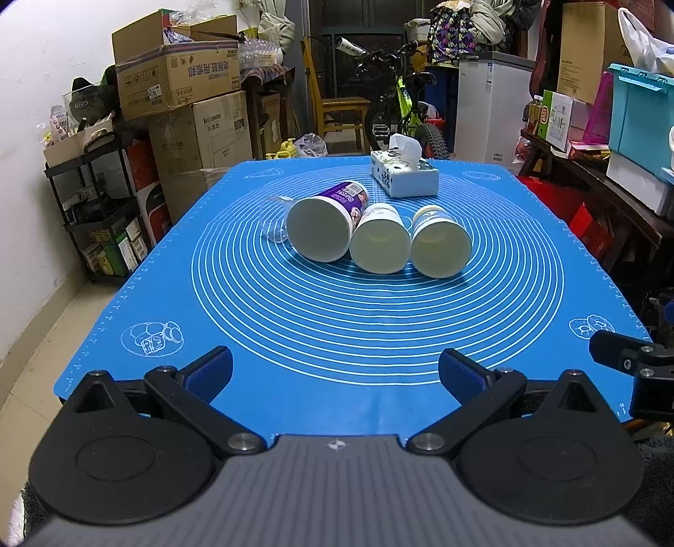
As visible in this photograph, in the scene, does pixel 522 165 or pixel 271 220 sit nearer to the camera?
pixel 271 220

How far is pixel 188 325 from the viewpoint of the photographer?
11.50 inches

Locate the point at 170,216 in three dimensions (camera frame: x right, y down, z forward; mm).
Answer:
(-698, -246, 1169)

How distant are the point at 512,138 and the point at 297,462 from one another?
1680 millimetres

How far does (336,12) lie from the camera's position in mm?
2230

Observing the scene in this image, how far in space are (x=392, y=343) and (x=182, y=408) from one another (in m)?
0.221

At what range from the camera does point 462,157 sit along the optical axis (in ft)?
5.870

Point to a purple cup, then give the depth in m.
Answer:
[322,223], 0.345 m

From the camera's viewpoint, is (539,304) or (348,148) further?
(348,148)

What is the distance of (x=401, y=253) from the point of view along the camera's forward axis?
33.2 cm

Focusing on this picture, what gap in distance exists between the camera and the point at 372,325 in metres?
0.289

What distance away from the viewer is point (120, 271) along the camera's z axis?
40.06 inches

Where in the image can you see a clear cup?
(274,219)

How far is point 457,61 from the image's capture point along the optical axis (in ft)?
5.166

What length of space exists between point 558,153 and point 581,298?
810 mm

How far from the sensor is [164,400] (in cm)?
7.2

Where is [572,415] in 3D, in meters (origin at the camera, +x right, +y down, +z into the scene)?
(0.057, 0.034, 0.055)

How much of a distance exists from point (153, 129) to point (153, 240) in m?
0.453

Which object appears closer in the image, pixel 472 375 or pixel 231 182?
pixel 472 375
